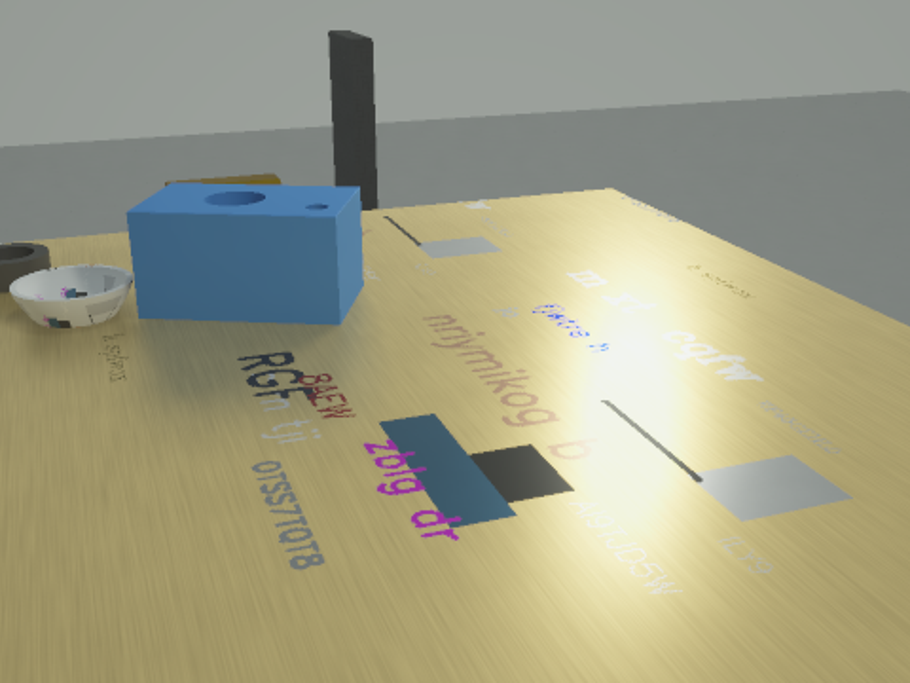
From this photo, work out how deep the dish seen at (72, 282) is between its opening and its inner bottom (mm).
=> 18 mm
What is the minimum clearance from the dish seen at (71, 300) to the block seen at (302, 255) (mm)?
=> 5 mm
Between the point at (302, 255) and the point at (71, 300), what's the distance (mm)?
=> 133 mm
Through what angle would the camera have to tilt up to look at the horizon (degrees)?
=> 21°
